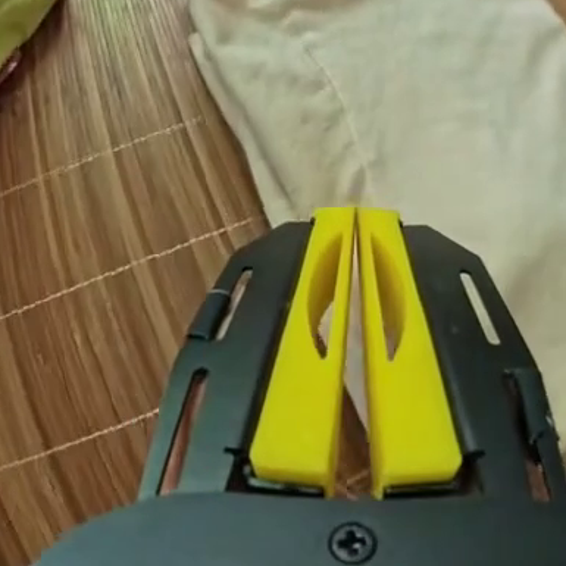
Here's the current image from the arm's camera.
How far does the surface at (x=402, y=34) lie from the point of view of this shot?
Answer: Approximately 31.4 centimetres.
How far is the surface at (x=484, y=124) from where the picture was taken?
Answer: Approximately 30.4 centimetres.
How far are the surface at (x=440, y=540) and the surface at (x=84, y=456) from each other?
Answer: Approximately 27.7 centimetres.
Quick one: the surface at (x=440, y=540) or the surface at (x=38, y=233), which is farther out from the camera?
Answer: The surface at (x=38, y=233).
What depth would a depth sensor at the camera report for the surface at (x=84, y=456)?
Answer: Approximately 26.1 centimetres.
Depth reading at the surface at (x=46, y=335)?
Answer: Approximately 27.8 centimetres.
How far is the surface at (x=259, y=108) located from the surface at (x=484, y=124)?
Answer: Approximately 19.0 centimetres.
